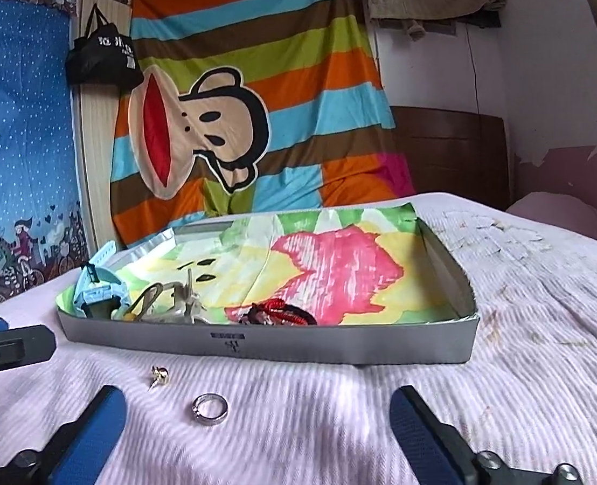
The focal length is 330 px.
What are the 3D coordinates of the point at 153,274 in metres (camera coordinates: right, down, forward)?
(-0.171, 0.035, 0.365)

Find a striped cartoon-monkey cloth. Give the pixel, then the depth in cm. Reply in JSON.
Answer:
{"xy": [252, 111], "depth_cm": 145.4}

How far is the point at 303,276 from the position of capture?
13.01 inches

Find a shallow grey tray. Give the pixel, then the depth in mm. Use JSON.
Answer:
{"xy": [306, 348], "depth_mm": 192}

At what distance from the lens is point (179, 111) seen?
53.21 inches

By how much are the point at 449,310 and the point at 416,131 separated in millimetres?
1453

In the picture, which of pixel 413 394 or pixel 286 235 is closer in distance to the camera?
pixel 413 394

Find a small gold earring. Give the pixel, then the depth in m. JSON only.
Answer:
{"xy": [160, 376], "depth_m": 0.183}

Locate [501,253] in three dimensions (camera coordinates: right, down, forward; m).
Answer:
(0.223, 0.003, 0.314)

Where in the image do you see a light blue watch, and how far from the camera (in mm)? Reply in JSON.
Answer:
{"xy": [97, 293], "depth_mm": 243}

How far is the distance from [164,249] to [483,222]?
1.414 ft

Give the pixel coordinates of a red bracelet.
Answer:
(280, 313)

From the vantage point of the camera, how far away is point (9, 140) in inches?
27.38

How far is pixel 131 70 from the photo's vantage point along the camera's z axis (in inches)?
45.27

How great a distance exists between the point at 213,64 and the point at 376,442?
170.5 cm

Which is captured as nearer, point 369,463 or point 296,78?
point 369,463

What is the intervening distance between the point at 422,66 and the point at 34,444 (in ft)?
6.099

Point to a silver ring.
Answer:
(210, 409)

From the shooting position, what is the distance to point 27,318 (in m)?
0.232

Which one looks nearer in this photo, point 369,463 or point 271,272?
point 369,463

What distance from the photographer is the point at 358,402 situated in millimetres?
153

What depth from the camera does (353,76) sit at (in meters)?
1.389

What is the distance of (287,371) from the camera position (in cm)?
18.3
